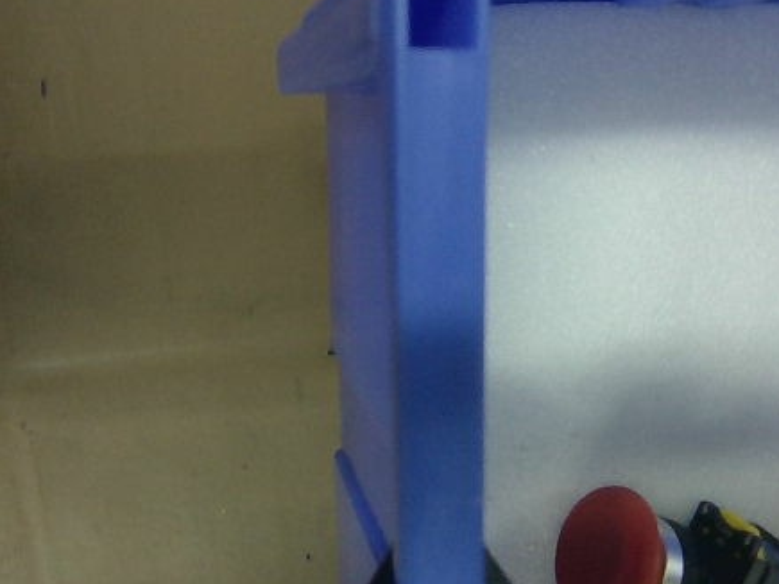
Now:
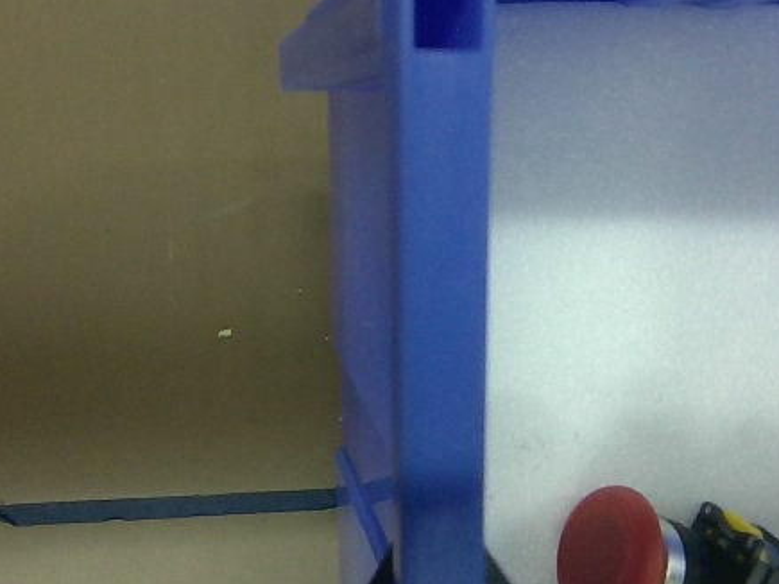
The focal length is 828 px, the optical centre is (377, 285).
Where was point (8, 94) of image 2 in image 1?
out of view
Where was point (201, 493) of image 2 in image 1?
out of view
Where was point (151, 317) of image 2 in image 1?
out of view
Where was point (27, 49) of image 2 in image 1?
out of view
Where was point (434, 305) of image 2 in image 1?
moved
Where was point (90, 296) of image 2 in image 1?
out of view
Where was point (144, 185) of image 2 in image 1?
out of view
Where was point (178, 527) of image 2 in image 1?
out of view
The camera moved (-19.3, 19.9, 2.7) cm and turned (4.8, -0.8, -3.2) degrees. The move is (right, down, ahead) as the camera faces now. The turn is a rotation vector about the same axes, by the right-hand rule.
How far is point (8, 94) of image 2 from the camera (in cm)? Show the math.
In image 1: out of view, so can't triangulate
Depth by eye ≈ 29.4 cm
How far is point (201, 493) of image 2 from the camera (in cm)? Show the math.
In image 1: out of view, so can't triangulate
Depth by eye ≈ 34.5 cm
